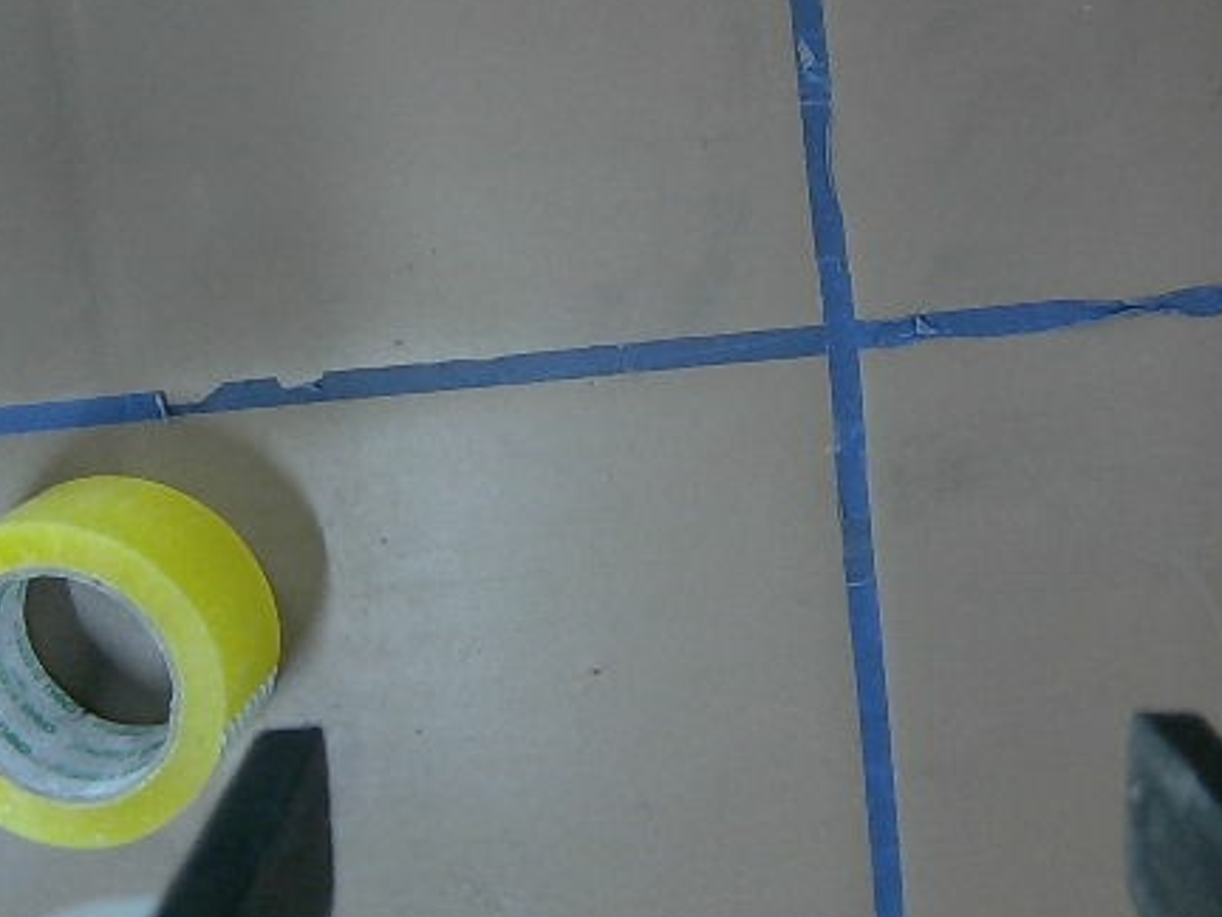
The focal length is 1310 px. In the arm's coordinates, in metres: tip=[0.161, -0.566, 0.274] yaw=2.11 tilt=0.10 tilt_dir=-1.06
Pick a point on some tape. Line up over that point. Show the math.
Tape: at (60, 774)
Where the gripper would land: (741, 380)
Offset right in the image ≈ -0.226 m
Offset up in the image ≈ -0.128 m
Image right, in the arm's axes = (cos(yaw), sin(yaw)) = (cos(2.11), sin(2.11)) = (-0.513, 0.858)
Image up, in the arm's axes = (-sin(yaw), cos(yaw)) = (-0.858, -0.513)
Move = offset right × image right + offset up × image up = -0.226 × (-0.513, 0.858) + (-0.128) × (-0.858, -0.513) = (0.226, -0.128) m
New position = tip + move = (0.161, -0.566) + (0.226, -0.128) = (0.387, -0.694) m
Length of the move = √(0.226² + (-0.128)²) = 0.260 m
Lined up to begin with (within 0.02 m)? 0.260 ≥ 0.02, so no
